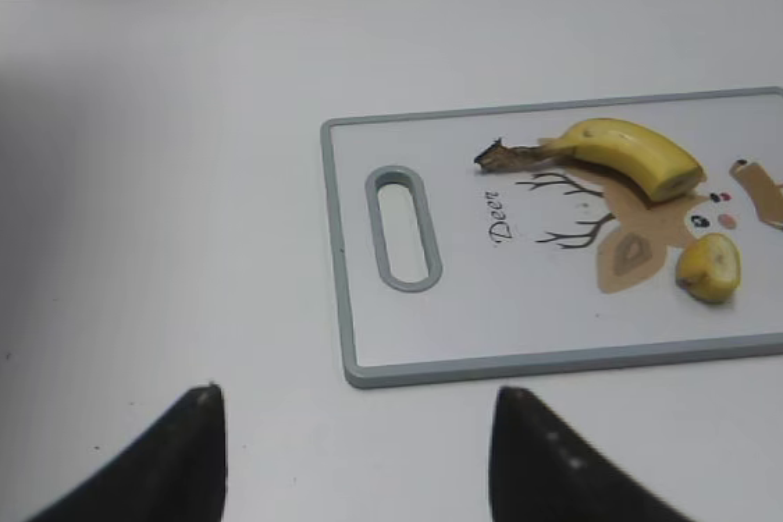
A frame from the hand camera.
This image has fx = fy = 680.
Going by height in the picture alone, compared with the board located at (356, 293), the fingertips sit lower.
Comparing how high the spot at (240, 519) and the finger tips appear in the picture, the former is lower.
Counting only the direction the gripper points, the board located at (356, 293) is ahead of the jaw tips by 11 inches.
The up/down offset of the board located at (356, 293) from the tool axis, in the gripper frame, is 4 inches down.
